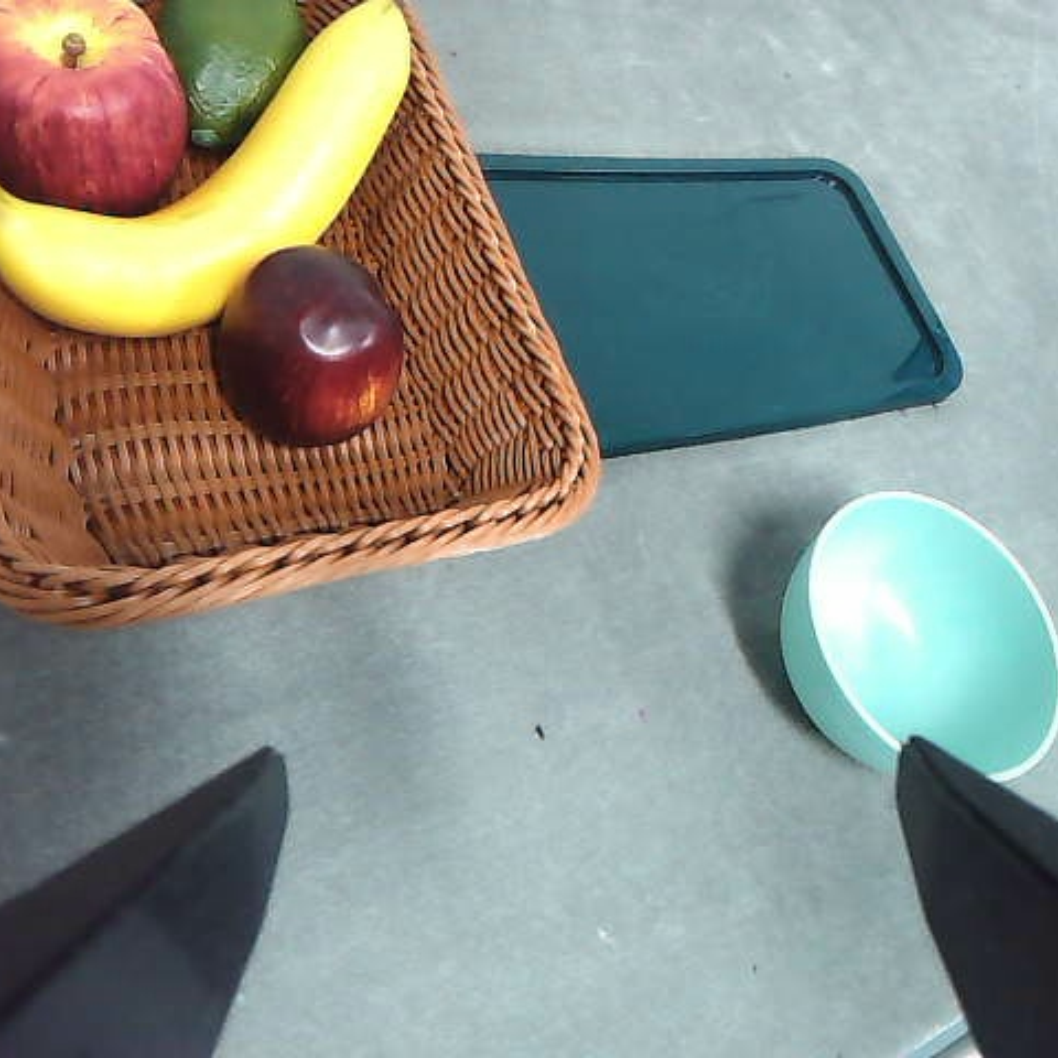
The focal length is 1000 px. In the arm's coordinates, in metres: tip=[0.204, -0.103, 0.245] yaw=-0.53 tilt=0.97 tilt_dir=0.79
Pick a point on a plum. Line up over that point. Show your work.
Plum: at (309, 340)
Going straight down, the gripper lands at: (339, 1012)
Gap right in the image ≈ -0.047 m
Gap up in the image ≈ 0.186 m
Image right, in the arm's axes = (cos(yaw), sin(yaw)) = (cos(-0.53), sin(-0.53)) = (0.863, -0.506)
Image up, in the arm's axes = (-sin(yaw), cos(yaw)) = (0.506, 0.863)
Move = gap right × image right + gap up × image up = -0.047 × (0.863, -0.506) + 0.186 × (0.506, 0.863) = (0.054, 0.184) m
Target = tip + move = (0.204, -0.103) + (0.054, 0.184) = (0.258, 0.081) m
Distance to move = √(0.054² + 0.184²) = 0.192 m
Already lined up (within 0.02 m)? 0.192 ≥ 0.02, so no
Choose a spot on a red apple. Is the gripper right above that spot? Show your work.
Red apple: at (76, 100)
Going straight down, the gripper lands at: (339, 1012)
Gap right in the image ≈ -0.130 m
Gap up in the image ≈ 0.246 m
Image right, in the arm's axes = (cos(yaw), sin(yaw)) = (cos(-0.53), sin(-0.53)) = (0.863, -0.506)
Image up, in the arm's axes = (-sin(yaw), cos(yaw)) = (0.506, 0.863)
Move = gap right × image right + gap up × image up = -0.130 × (0.863, -0.506) + 0.246 × (0.506, 0.863) = (0.012, 0.278) m
Target = tip + move = (0.204, -0.103) + (0.012, 0.278) = (0.216, 0.175) m
Distance to move = √(0.012² + 0.278²) = 0.278 m
Lined up (within 0.02 m)? 0.278 ≥ 0.02, so no
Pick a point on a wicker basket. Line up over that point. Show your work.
Wicker basket: at (519, 375)
Going straight down, the gripper lands at: (339, 1012)
Gap right in the image ≈ 0.027 m
Gap up in the image ≈ 0.207 m
Image right, in the arm's axes = (cos(yaw), sin(yaw)) = (cos(-0.53), sin(-0.53)) = (0.863, -0.506)
Image up, in the arm's axes = (-sin(yaw), cos(yaw)) = (0.506, 0.863)
Move = gap right × image right + gap up × image up = 0.027 × (0.863, -0.506) + 0.207 × (0.506, 0.863) = (0.128, 0.165) m
Target = tip + move = (0.204, -0.103) + (0.128, 0.165) = (0.332, 0.062) m
Distance to move = √(0.128² + 0.165²) = 0.209 m
Already lined up (within 0.02 m)? 0.209 ≥ 0.02, so no
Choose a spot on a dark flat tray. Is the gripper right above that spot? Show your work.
Dark flat tray: at (724, 289)
Going straight down, the gripper lands at: (339, 1012)
Gap right in the image ≈ 0.143 m
Gap up in the image ≈ 0.338 m
Image right, in the arm's axes = (cos(yaw), sin(yaw)) = (cos(-0.53), sin(-0.53)) = (0.863, -0.506)
Image up, in the arm's axes = (-sin(yaw), cos(yaw)) = (0.506, 0.863)
Move = gap right × image right + gap up × image up = 0.143 × (0.863, -0.506) + 0.338 × (0.506, 0.863) = (0.294, 0.219) m
Target = tip + move = (0.204, -0.103) + (0.294, 0.219) = (0.498, 0.116) m
Distance to move = √(0.294² + 0.219²) = 0.367 m
Lined up (within 0.02 m)? 0.367 ≥ 0.02, so no
